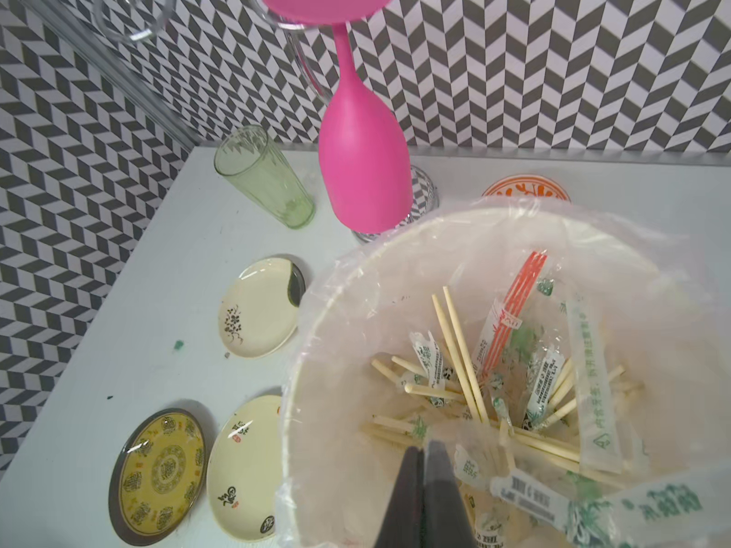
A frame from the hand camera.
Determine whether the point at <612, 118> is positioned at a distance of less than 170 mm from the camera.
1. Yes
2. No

2.

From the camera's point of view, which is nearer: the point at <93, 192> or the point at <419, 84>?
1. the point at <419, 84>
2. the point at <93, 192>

1.

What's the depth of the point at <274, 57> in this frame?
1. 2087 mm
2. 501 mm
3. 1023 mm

2.

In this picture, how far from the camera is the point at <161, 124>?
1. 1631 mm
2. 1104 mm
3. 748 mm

3.

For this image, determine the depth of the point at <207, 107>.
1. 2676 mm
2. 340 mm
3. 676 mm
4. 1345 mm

3.

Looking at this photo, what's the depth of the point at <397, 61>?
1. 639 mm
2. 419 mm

2.

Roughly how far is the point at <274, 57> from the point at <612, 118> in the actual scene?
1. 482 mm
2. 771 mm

1.

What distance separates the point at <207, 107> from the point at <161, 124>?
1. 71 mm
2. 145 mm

2.

